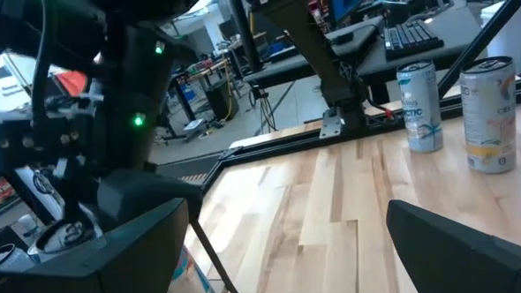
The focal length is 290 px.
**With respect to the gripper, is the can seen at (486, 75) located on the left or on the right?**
That's right.

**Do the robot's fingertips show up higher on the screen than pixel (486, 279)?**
Yes.

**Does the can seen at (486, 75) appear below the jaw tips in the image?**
No.

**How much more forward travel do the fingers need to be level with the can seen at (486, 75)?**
Roughly 11.0 in.

